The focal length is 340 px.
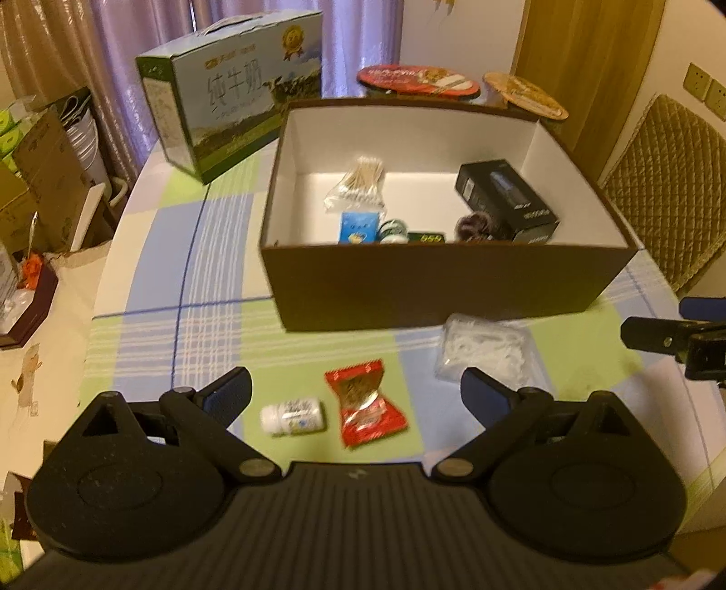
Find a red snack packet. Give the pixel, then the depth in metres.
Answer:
(369, 409), 0.243 metres

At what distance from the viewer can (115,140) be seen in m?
1.173

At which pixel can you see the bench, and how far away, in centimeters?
(150,272), 35.6 centimeters

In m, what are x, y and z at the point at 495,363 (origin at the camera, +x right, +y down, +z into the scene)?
(0.125, 0.063, 0.269)

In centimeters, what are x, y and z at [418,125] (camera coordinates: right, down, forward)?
(8.5, -21.2, 38.8)

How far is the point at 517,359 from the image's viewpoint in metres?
0.270

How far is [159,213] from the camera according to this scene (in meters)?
0.414

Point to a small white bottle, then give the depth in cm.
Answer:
(294, 415), 24.5 cm

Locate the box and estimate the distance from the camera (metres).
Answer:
[445,286], 0.257 metres

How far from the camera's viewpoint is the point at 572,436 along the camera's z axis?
6.2cm

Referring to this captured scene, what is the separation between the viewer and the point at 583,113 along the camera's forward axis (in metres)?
0.640

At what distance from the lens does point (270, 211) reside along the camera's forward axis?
0.825ft

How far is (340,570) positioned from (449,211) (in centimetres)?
41.7

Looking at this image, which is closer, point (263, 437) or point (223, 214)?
point (263, 437)

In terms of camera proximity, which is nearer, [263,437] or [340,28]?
[263,437]

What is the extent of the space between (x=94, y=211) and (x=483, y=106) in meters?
1.290

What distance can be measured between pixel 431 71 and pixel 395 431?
0.574 metres

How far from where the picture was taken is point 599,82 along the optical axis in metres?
0.552

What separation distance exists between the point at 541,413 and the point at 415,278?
0.178 metres

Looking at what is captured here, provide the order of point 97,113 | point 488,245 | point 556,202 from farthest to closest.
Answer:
1. point 97,113
2. point 556,202
3. point 488,245

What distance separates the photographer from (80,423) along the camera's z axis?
63 mm
